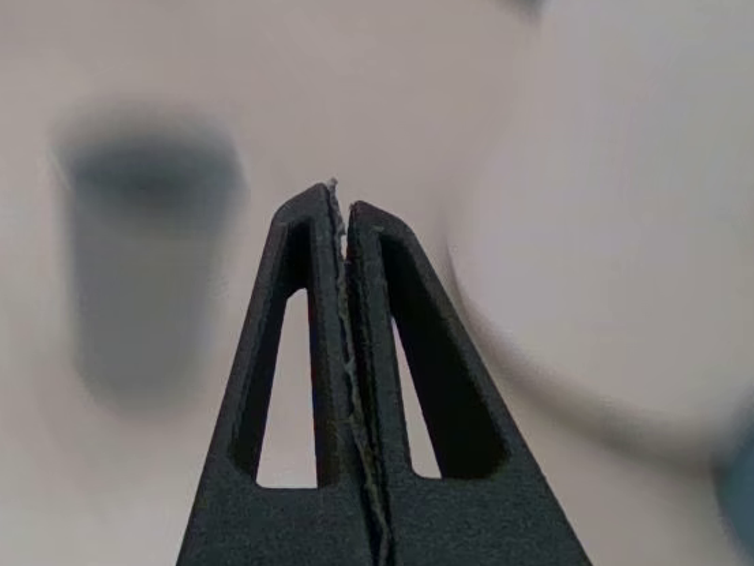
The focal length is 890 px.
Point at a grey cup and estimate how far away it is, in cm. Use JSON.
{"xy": [150, 173], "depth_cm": 39.2}
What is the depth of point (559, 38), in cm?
38.3
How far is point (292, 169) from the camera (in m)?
0.601
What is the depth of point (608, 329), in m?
0.397
